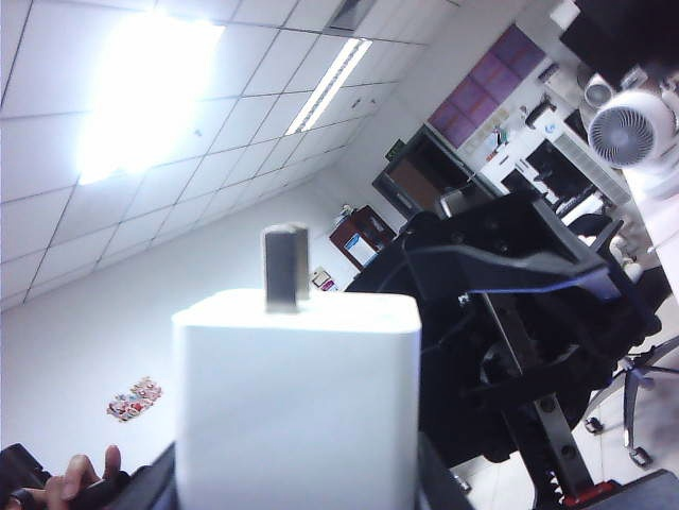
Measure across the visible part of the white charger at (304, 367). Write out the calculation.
True size ≈ 4.2 cm
Opposite edges: (176, 367), (419, 367)
Apparent size = 419 - 176 = 243 px
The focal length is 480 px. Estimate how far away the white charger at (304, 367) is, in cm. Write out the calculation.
Distance from the camera = focal length × true size / apparent size = 480 × 4.2 / 243 = 8.3 cm
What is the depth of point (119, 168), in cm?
321.2
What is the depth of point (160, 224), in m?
4.350
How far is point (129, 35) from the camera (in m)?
2.413
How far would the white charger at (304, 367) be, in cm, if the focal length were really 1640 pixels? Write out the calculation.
Distance from the camera = focal length × true size / apparent size = 1640 × 4.2 / 243 = 28.3 cm
